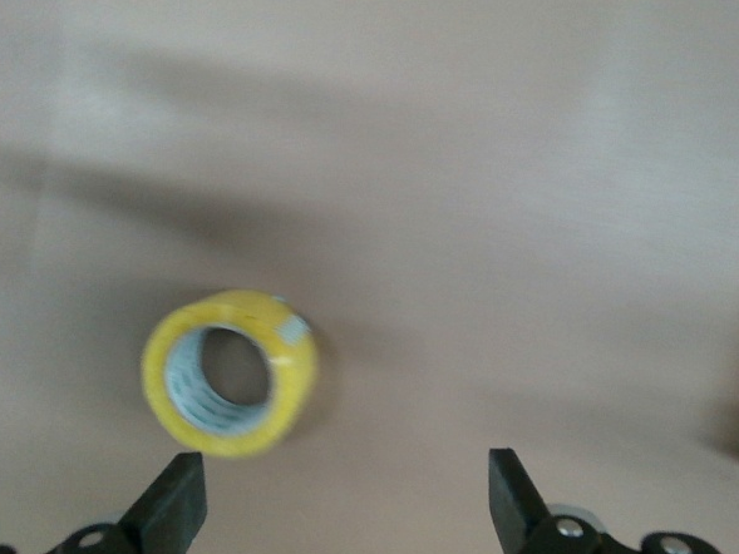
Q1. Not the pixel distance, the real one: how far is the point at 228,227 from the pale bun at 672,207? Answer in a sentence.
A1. I can't tell, because I don't see any pale bun.

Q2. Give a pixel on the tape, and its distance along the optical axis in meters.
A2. 230,371, 0.375 m

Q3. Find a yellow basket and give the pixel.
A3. I can't answer that: there isn't a yellow basket in the photo.

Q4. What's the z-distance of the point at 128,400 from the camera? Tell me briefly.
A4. Looks like 0.390 m.

